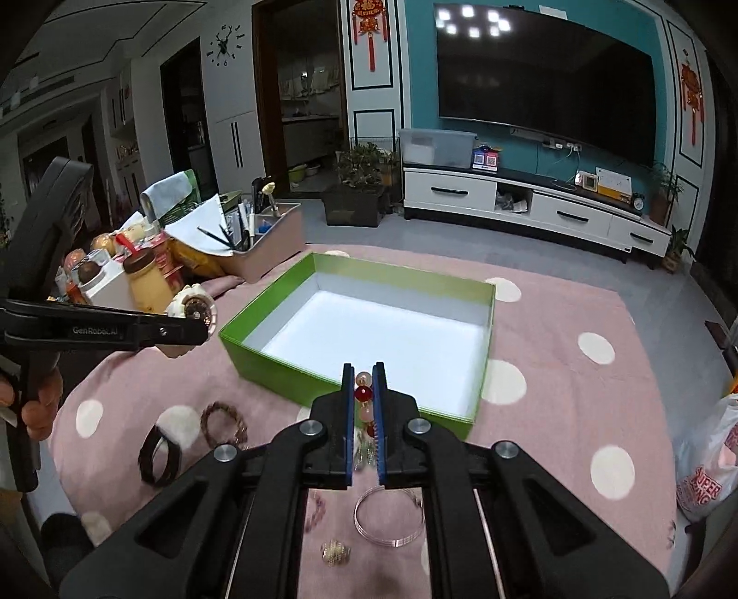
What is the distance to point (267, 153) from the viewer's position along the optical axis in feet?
7.72

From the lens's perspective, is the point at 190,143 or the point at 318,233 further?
the point at 190,143

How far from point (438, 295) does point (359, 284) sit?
12.1cm

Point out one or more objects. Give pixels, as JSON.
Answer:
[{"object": "plastic bag", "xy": [710, 465]}, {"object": "gold bead", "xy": [336, 551]}, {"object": "red-and-peach bead bracelet", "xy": [364, 394]}, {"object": "brown braided bracelet", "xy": [223, 421]}, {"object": "silver wire bangle", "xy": [389, 516]}, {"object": "dark bangle", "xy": [157, 454]}]

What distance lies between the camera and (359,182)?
1.92 metres

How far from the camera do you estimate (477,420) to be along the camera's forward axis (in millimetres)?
265

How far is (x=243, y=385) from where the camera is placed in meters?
0.32

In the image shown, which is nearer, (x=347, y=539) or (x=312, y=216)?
(x=347, y=539)

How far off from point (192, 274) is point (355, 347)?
38.2 cm

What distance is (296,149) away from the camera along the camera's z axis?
2914mm

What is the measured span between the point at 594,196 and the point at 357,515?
6.645 ft

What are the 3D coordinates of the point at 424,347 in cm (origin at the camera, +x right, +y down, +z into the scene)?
(7.7, 6.2, 35.7)

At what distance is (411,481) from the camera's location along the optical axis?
6.5 centimetres

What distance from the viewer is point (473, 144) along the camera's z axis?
1446 mm

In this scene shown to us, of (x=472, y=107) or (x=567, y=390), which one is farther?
(x=472, y=107)

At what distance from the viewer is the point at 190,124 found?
291.8 centimetres

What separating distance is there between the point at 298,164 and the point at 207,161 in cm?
158.1

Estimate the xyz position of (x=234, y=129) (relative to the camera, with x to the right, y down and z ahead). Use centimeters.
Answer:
(-132.5, -172.3, 227.6)
